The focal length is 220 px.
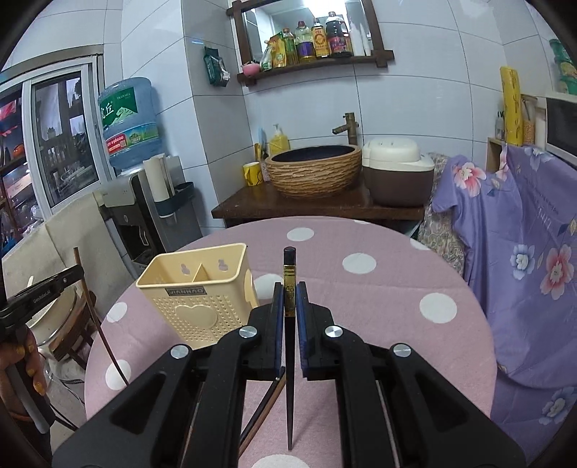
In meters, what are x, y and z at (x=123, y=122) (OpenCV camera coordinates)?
(-0.644, -0.430, 0.603)

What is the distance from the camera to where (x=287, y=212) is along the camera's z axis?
747 mm

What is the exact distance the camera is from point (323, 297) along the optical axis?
373 mm

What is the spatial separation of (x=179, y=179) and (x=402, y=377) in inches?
40.58

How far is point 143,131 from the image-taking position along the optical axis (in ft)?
2.231

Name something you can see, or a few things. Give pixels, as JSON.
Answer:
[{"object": "dark chopstick", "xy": [289, 288]}]

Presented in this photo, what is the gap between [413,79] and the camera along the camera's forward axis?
0.717 metres

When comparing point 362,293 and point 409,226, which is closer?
point 362,293

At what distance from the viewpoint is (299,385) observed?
9.32 inches

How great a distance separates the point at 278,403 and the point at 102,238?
1062 mm

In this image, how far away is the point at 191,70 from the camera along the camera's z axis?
649 millimetres

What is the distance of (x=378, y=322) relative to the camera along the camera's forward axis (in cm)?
30.4

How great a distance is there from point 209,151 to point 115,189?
431mm

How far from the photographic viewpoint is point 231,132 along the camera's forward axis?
0.963 m

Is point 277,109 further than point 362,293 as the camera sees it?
Yes

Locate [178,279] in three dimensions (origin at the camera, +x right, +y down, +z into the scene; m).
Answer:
(-0.162, 0.068, 0.292)

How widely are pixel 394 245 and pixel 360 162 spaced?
1.301ft

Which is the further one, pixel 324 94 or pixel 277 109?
pixel 277 109
